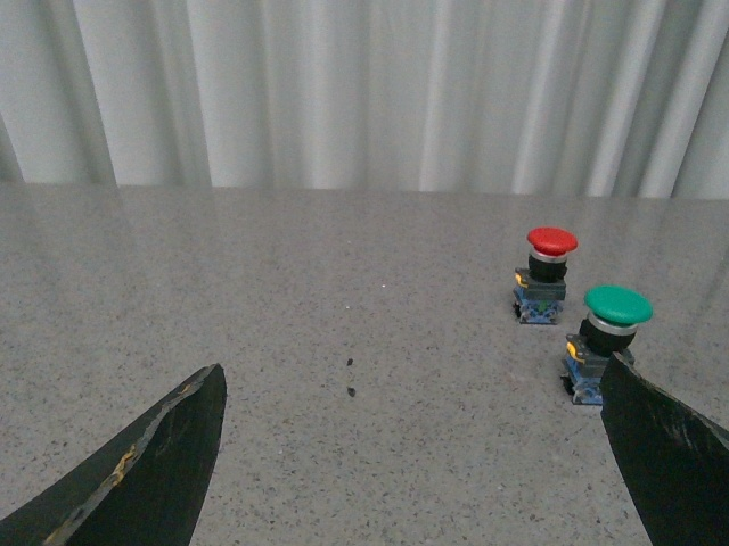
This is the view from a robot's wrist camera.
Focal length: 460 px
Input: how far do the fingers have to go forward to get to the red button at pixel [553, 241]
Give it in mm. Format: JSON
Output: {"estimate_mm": 245}
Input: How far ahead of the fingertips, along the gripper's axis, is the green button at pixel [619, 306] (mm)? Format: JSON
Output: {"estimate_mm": 150}
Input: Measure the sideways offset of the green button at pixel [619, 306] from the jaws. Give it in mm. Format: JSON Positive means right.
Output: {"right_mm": 145}
